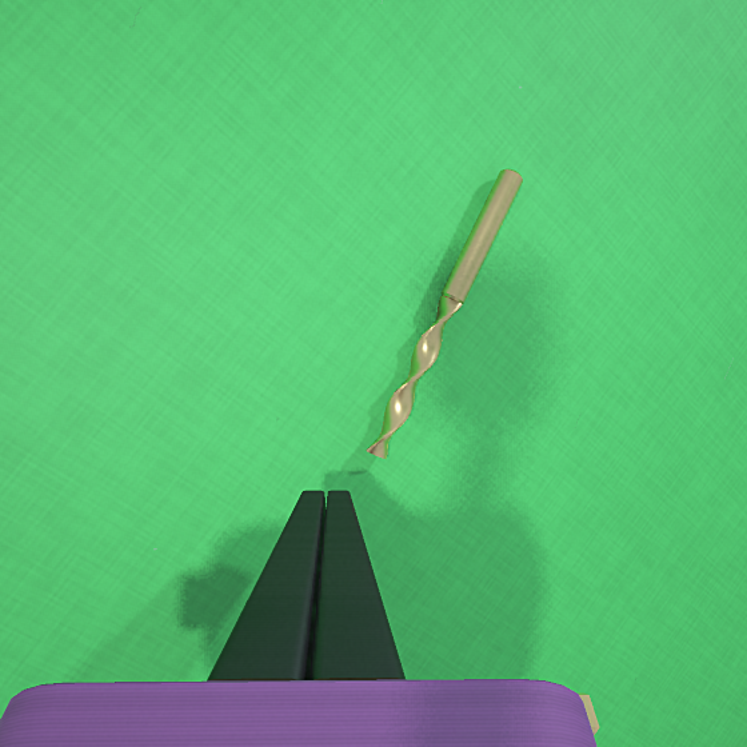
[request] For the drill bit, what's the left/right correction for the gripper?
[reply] 3.6cm right
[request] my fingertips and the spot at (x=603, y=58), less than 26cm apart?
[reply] Yes
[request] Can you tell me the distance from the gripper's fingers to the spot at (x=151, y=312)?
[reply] ~7.0cm
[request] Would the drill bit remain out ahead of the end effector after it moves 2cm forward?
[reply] Yes
